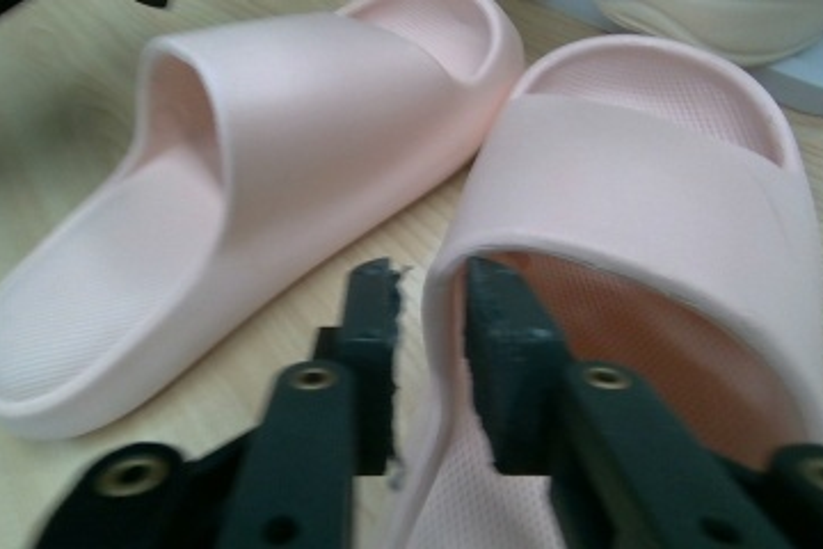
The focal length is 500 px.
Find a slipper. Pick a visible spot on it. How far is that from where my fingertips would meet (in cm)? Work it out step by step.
Where the fingertips would meet: pixel (429, 303), depth ≈ 11.2 cm
Slipper: pixel (314, 113), depth ≈ 16.1 cm
Ahead = object depth - fingertip depth = 16.1 - 11.2 = 4.9 cm
Right of the fingertips ≈ -3.3 cm
Down from the fingertips ≈ -5.9 cm
Distance = √(ahead² + right² + down²) = √(4.9² + (-3.3)² + (-5.9)²) = 8.3 cm
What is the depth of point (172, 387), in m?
0.20
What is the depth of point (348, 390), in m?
0.07
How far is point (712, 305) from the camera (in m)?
0.08
